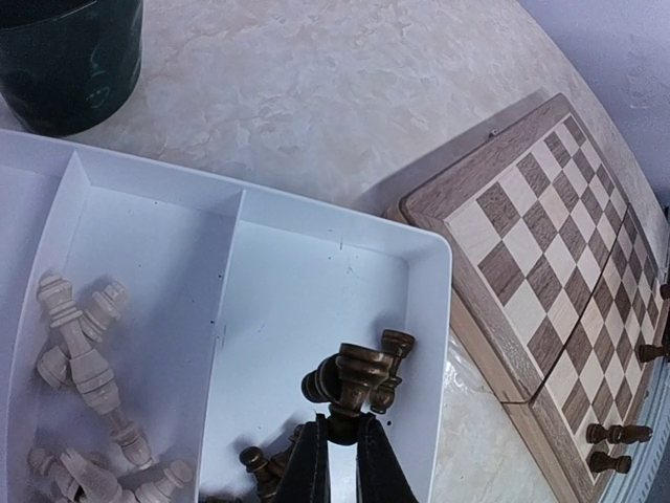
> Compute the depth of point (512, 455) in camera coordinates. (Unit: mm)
Its depth is about 206 millimetres.
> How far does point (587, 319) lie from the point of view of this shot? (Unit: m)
0.232 metres from the camera.
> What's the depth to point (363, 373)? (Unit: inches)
Estimated at 3.6 inches.
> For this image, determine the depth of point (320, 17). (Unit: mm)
Estimated at 249 millimetres.
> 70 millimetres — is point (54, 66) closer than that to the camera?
No
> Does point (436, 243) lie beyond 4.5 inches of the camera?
Yes
